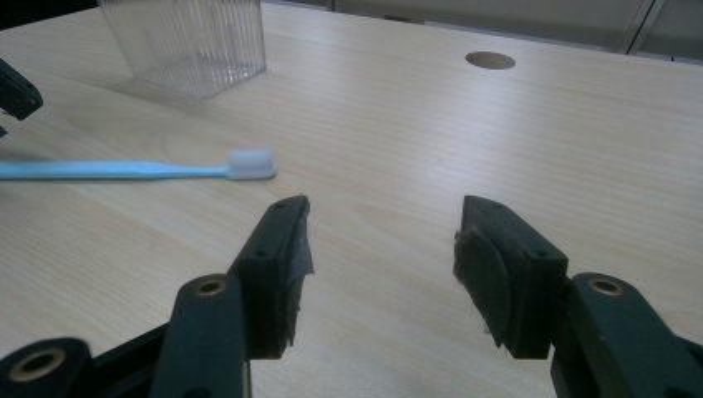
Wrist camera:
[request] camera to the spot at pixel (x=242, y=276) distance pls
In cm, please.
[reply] around 7.3 cm
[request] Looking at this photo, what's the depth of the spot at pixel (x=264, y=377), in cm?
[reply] around 13.7 cm
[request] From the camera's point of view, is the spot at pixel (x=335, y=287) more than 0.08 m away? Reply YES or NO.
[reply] YES
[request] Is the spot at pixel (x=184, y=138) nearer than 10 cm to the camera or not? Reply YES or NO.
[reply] NO
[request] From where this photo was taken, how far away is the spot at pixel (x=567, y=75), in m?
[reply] around 0.339 m
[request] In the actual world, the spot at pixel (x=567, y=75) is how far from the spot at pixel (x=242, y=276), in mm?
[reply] around 376 mm
